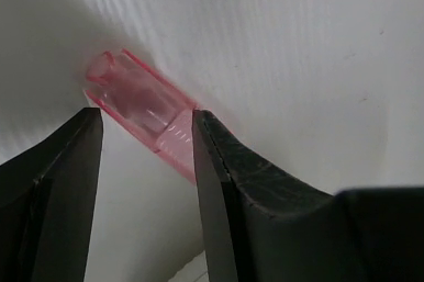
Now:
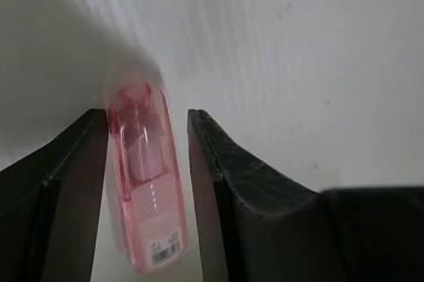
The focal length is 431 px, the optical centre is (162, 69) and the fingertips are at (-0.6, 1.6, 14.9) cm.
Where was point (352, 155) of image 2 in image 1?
[398, 91]
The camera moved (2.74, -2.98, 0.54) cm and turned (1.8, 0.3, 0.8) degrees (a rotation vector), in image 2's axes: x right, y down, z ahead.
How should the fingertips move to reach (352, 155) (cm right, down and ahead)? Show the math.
Match in image 1: (398, 91)
Lens distortion: small
Without the rotation = (398, 91) rotated by (-1.8, -0.3, -0.8) degrees = (396, 101)
Disparity in y = 101 - 155 = -54 px
Pixels from centre = 101 - 69 = 32 px
Depth = (focal length * move down - pixels from centre * move ahead) / disparity = (431 * (-2.98) - 32 * 0.54) / (-54) = (-1284.38 - 17.28) / (-54) = -1301.66 / (-54) = 24.1 cm
Right of the camera = (x - centre x) * depth / focal length = (352 - 162) * 24.1 / 431 = 10.6 cm
Down from the camera = (y - centre y) * depth / focal length = (155 - 69) * 24.1 / 431 = 4.8 cm
From the fingertips = (right, down, depth) - fingertips = (10.6, 4.8, 24.1) - (-0.6, 1.6, 14.9) = (11.2, 3.2, 9.2) cm
Is that point where the fingertips would close? no
